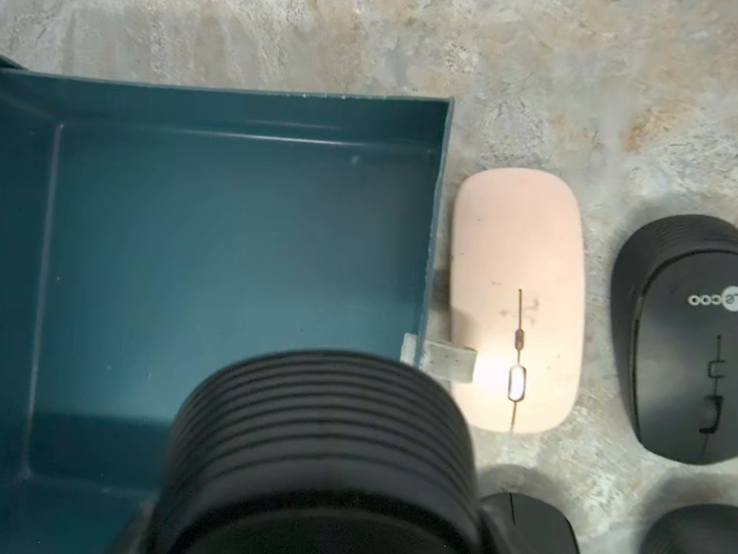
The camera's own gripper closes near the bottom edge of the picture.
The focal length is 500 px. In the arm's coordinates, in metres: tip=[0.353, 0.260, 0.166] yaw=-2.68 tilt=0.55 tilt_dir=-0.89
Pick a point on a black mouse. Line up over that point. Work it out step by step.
Black mouse: at (693, 278)
Spot straight below the gripper: (377, 389)
Gap right in the image ≈ 0.129 m
Gap up in the image ≈ 0.050 m
Image right, in the arm's axes = (cos(yaw), sin(yaw)) = (cos(-2.68), sin(-2.68)) = (-0.895, -0.445)
Image up, in the arm's axes = (-sin(yaw), cos(yaw)) = (0.445, -0.895)
Move = gap right × image right + gap up × image up = 0.129 × (-0.895, -0.445) + 0.050 × (0.445, -0.895) = (-0.093, -0.102) m
New position = tip + move = (0.353, 0.260) + (-0.093, -0.102) = (0.260, 0.158) m
Length of the move = √((-0.093)² + (-0.102)²) = 0.138 m
Lined up before the move (within 0.02 m)? 0.138 ≥ 0.02, so no
